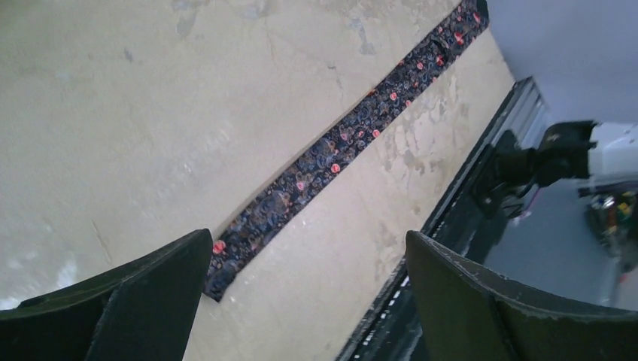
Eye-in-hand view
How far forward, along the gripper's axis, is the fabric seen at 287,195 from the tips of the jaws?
roughly 14.1 cm
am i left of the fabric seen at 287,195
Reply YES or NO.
NO
